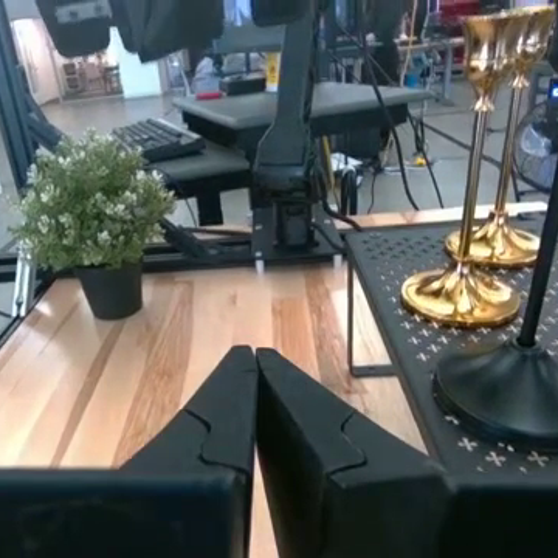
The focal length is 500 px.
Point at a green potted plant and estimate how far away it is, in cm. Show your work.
Location: (98, 202)
Edge pixels: (22, 201), (148, 241)
Apparent size = √((148 − 22)² + (241 − 201)²) = 132 px
True size ≈ 14.1 cm
Distance = focal length × true size ÷ apparent size = 500 × 14.1 ÷ 132 = 53.4 cm
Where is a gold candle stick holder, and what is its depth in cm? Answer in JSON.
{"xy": [456, 295], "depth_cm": 30.2}
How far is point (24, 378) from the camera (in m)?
0.539
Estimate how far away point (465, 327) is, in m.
0.290
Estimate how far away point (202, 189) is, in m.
1.030
